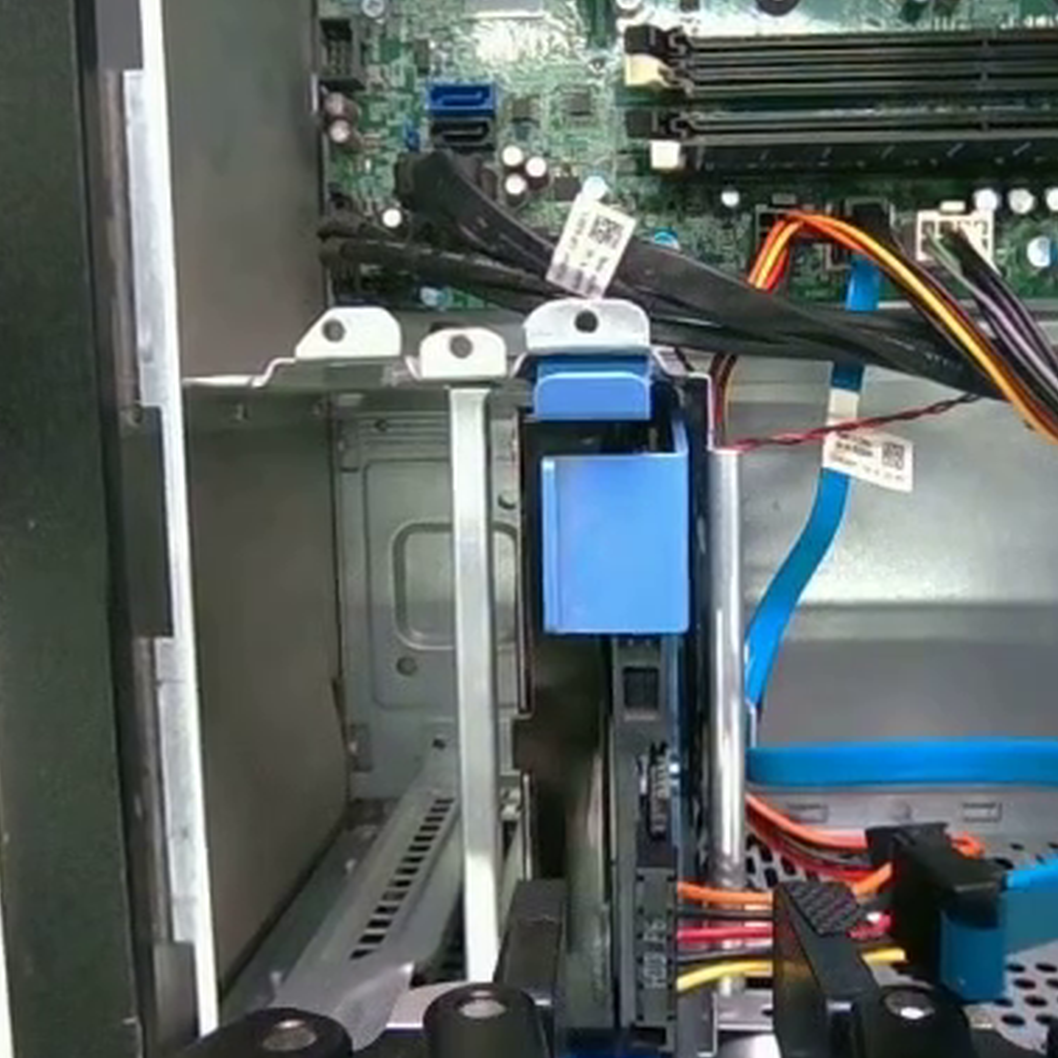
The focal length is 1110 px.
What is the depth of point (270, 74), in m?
0.250
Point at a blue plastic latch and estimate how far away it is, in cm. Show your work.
Location: (605, 384)
Opposite edges: (535, 389), (650, 389)
Size in pixels = 650 - 535 = 115 px
Actual size ≈ 1.6 cm
Distance from the camera = focal length × actual size / size in pixels = 1110 × 1.6 / 115 = 15.4 cm
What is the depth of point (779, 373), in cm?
30.0
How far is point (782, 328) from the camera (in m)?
0.237
